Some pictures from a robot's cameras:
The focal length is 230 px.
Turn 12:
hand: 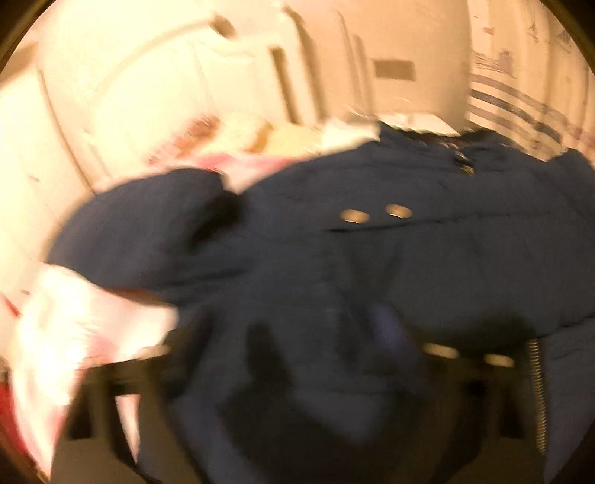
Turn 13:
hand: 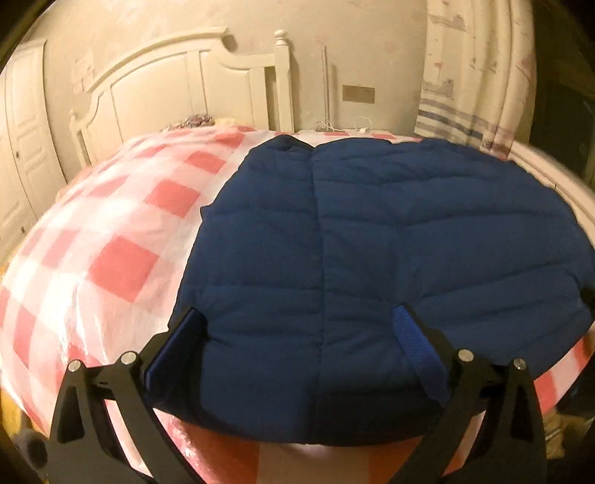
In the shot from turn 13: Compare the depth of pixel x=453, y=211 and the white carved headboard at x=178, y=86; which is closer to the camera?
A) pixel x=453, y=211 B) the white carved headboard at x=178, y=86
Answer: A) pixel x=453, y=211
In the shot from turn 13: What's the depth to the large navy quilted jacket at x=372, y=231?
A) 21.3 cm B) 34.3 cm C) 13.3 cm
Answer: C) 13.3 cm
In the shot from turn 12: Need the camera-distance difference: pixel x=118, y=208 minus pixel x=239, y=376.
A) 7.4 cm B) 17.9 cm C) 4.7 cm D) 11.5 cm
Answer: D) 11.5 cm
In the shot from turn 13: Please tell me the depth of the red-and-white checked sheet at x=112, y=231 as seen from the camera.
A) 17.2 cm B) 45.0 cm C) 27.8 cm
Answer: A) 17.2 cm
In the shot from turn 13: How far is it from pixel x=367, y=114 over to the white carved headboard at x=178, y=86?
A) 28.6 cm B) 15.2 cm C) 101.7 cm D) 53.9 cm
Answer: C) 101.7 cm
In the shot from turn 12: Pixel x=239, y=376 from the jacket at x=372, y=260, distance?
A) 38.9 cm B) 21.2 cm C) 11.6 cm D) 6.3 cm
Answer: C) 11.6 cm
